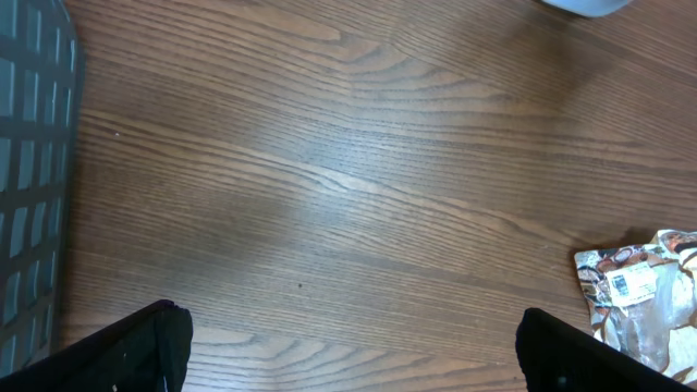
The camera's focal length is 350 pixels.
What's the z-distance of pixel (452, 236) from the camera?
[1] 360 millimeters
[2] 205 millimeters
[1] 360 millimeters
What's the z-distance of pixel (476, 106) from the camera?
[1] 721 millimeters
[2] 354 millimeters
[2] 354 millimeters
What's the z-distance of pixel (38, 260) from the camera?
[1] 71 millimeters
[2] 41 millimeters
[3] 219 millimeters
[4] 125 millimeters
[3] 219 millimeters
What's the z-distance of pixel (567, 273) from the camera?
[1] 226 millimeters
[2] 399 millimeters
[2] 399 millimeters
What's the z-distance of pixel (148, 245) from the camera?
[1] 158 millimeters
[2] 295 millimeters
[2] 295 millimeters
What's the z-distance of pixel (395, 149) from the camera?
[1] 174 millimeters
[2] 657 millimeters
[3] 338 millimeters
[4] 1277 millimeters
[3] 338 millimeters
